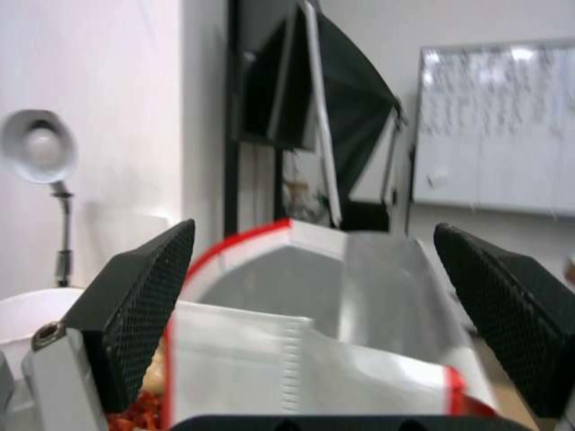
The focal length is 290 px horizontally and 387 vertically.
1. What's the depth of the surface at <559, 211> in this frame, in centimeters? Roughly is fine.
Approximately 196 centimeters.
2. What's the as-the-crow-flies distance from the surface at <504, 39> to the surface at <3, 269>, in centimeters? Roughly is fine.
It's about 298 centimeters.
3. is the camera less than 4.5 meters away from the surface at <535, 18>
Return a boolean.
true
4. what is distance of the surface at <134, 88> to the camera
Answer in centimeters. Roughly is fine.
About 81 centimeters from the camera.
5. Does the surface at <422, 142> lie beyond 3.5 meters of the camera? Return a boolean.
false
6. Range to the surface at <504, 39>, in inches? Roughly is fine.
82 inches.
